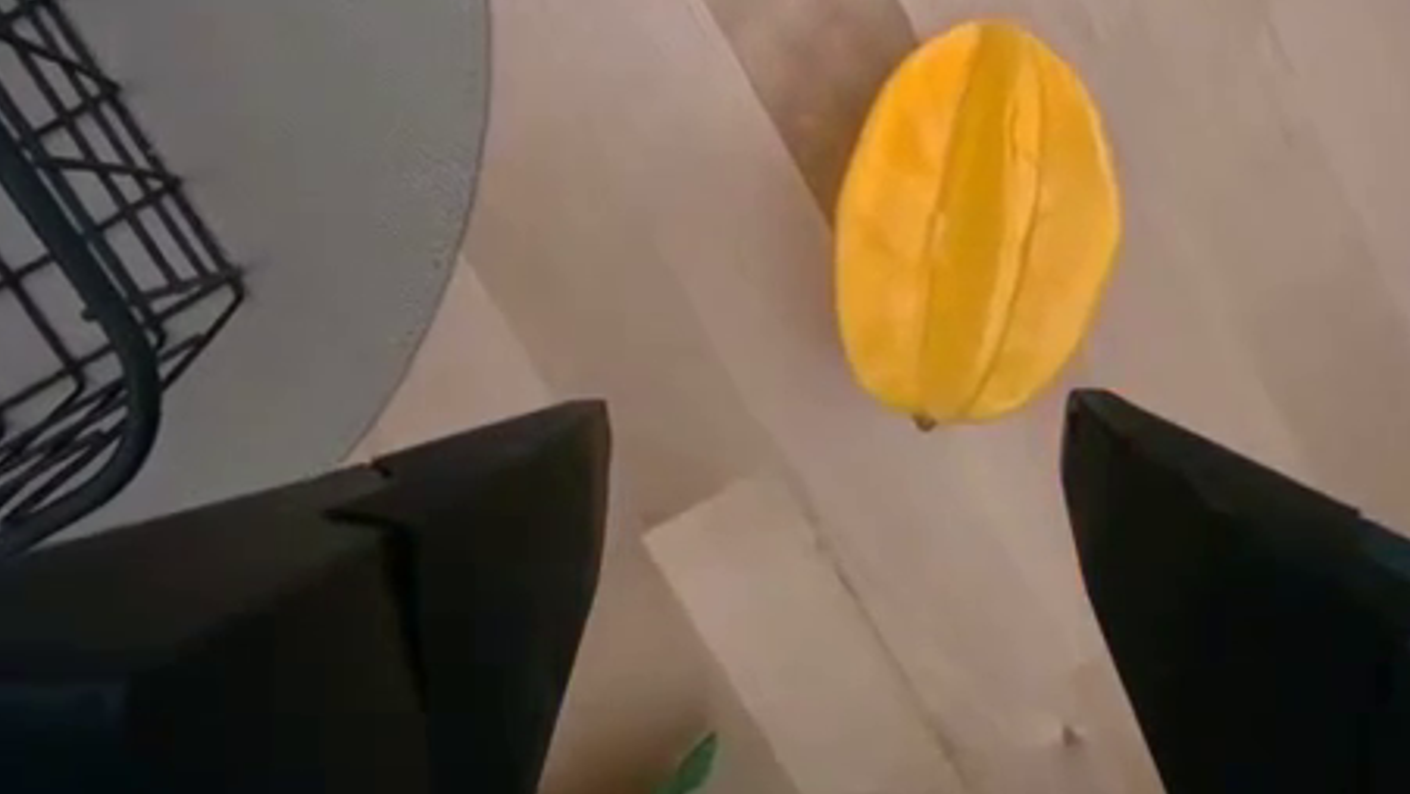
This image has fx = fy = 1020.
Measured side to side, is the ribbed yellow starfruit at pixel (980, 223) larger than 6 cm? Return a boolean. true
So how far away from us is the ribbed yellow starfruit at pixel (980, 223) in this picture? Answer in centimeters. 23.6 cm
